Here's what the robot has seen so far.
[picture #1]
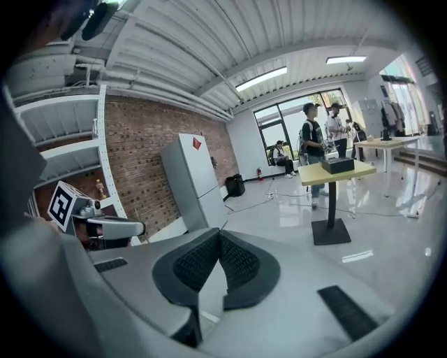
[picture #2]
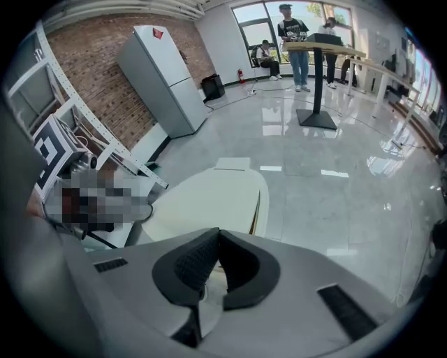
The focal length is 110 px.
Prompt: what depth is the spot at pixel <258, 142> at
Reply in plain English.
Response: About 0.87m.

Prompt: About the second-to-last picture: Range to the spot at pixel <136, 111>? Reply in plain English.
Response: 1.20m.

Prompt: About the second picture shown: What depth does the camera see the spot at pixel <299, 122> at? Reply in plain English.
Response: It's 0.82m away.

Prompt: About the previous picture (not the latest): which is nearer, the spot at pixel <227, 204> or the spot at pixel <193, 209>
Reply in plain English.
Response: Going with the spot at pixel <193, 209>.

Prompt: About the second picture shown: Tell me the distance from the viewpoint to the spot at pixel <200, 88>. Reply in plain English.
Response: Maybe 2.06m.

